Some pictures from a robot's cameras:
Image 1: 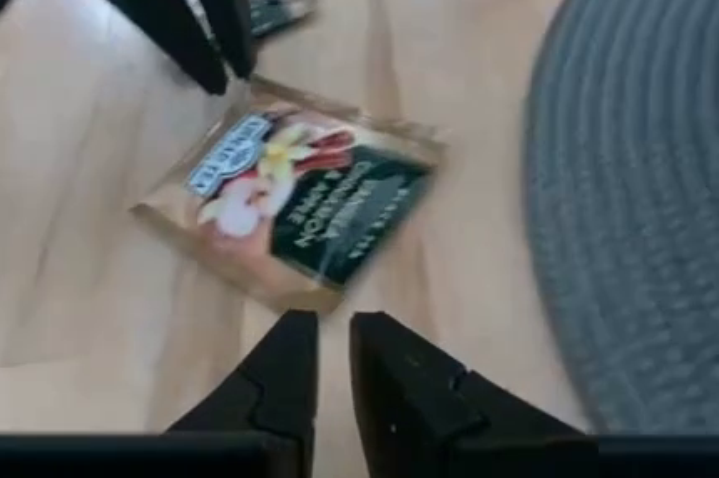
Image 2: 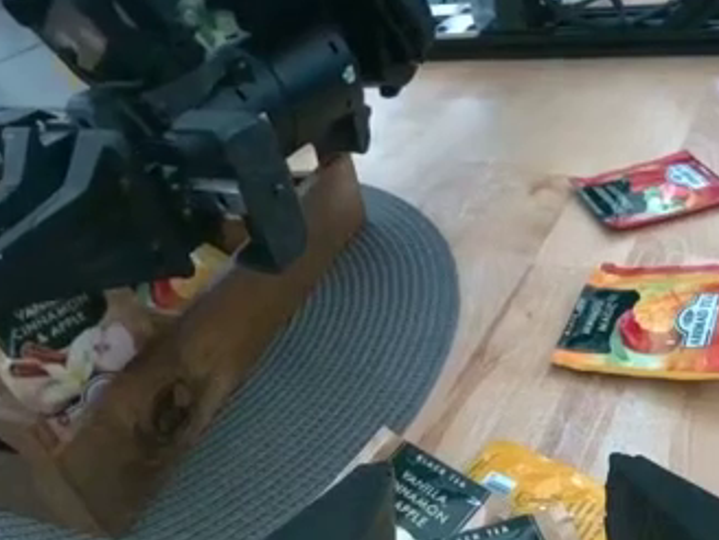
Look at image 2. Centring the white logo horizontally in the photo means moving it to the left.
